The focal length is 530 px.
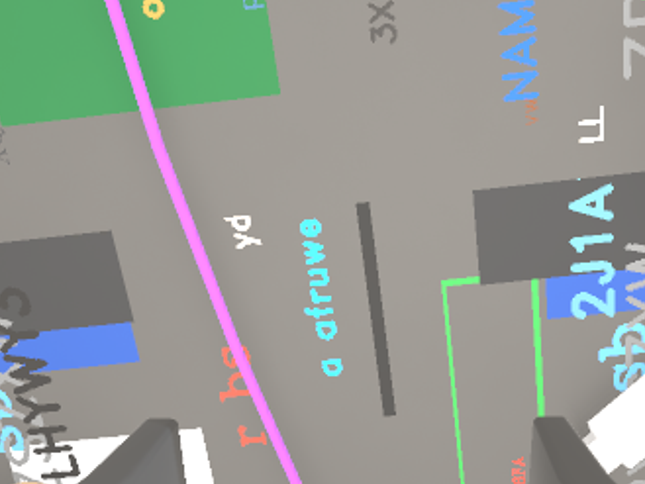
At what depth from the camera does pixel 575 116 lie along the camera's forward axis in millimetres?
137

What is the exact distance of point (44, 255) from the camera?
6.60 inches

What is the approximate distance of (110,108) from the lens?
157 millimetres

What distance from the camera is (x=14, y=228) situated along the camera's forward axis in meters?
0.167

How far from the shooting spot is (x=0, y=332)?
0.174 meters

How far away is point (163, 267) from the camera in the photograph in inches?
6.41

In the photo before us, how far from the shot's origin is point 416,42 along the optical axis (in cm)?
14.1

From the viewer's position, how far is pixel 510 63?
138mm

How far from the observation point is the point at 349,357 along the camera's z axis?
0.523 ft

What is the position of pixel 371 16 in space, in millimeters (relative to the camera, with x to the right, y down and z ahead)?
(14, -58, 141)
